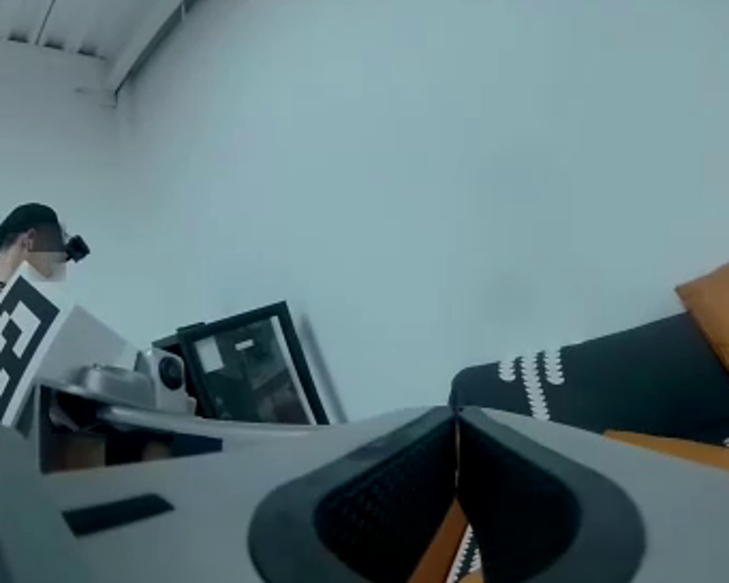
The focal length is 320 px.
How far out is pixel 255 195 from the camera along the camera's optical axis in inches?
49.82

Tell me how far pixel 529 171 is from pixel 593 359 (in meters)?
0.53

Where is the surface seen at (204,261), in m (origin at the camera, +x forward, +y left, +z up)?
(1.536, 0.758, 0.125)

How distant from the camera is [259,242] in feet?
4.26

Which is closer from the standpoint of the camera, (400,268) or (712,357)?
(712,357)

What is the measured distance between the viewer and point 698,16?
349 mm

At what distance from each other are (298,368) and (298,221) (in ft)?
1.70

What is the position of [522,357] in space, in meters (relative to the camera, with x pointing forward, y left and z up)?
(0.824, -0.428, -0.197)

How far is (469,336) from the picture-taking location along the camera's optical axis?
91.2 cm

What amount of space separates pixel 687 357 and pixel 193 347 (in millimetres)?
1425

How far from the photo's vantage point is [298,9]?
101.7cm

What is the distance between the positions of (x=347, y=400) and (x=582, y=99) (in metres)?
1.26

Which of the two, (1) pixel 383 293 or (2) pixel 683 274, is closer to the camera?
(2) pixel 683 274

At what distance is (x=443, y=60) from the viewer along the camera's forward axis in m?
0.78

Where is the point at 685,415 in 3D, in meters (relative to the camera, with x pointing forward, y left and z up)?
(0.526, -0.748, -0.346)

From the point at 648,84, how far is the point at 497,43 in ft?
1.42

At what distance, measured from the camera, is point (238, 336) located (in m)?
1.15

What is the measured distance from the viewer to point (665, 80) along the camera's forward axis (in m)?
0.46

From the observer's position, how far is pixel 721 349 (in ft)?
1.39

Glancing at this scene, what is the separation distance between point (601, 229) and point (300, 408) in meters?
1.16

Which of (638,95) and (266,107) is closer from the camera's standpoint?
(638,95)
